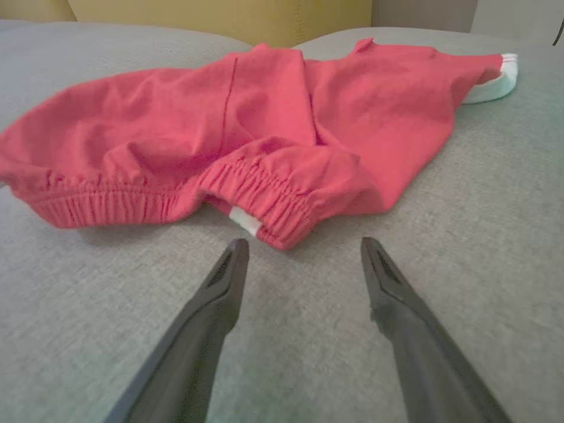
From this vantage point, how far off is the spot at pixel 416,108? approximately 15.8 cm
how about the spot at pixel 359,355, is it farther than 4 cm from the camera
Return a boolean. true
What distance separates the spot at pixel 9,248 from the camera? approximately 14.8 cm
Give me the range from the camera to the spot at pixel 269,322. approximately 9.9 cm
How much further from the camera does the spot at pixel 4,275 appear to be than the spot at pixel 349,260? approximately 2.1 cm
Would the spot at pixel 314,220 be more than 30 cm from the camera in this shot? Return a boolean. false
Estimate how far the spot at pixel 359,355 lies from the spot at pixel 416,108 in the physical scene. approximately 13.6 cm
